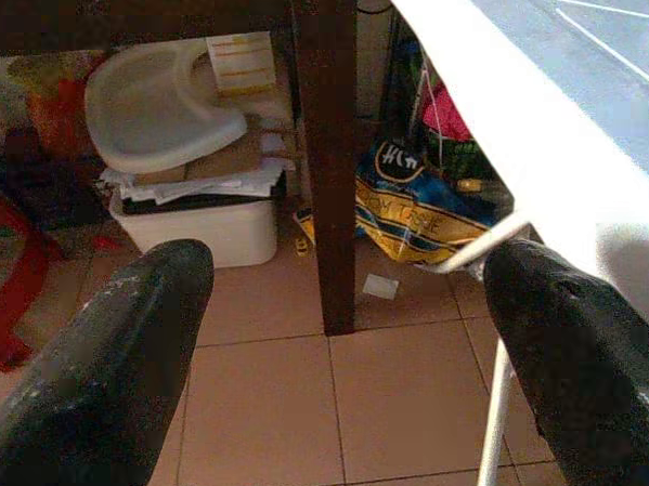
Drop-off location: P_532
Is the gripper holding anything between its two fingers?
No, nothing

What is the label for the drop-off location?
P_532

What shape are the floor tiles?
Square

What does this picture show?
Two black gripper fingers point at a tiled floor beneath furniture, with a white bin, papers, a pale plastic tray and a blue and yellow bag stored there.

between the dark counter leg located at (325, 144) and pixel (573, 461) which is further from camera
dark counter leg located at (325, 144)

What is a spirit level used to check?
Whether a surface is level or upright

